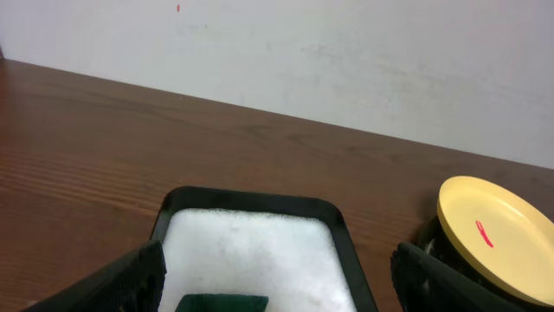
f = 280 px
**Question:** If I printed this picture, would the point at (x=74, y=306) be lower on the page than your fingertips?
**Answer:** yes

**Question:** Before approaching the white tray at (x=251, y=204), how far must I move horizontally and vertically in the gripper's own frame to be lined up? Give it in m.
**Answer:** 0.030 m to the left / 0.114 m down

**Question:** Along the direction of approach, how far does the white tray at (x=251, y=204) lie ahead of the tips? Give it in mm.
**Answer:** 188 mm

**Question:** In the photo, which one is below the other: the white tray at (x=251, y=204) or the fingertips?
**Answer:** the fingertips

